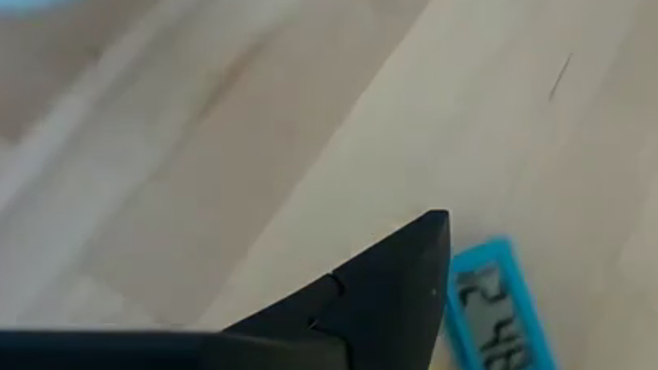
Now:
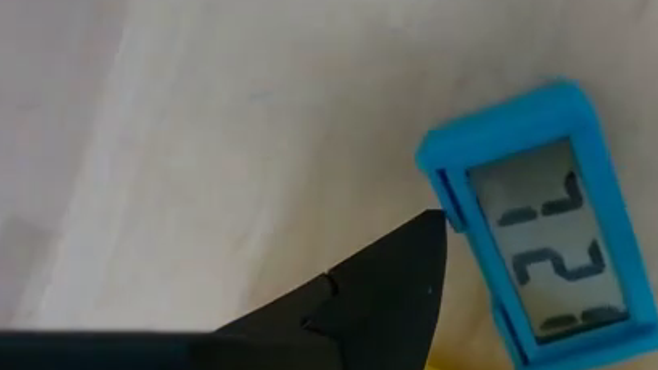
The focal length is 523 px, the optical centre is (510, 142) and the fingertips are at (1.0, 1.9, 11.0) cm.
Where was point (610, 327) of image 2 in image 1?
out of view
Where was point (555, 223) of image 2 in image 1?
[493, 309]
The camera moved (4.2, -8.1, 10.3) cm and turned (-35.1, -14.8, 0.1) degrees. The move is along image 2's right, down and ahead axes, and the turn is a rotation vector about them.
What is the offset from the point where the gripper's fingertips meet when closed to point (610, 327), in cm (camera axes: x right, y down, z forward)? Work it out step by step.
In image 1: out of view, so can't triangulate
Depth ≈ 12.3 cm
Right of the camera = (x - centre x) × depth / focal length = (610 - 510) × 12.3 / 523 = 2.4 cm
Down from the camera = (y - centre y) × depth / focal length = (327 - 142) × 12.3 / 523 = 4.4 cm
From the fingertips = (right, down, depth) - fingertips = (2.4, 4.4, 12.3) - (1.0, 1.9, 11.0) = (1.4, 2.5, 1.3) cm
Would closing now pinch that exact spot? no
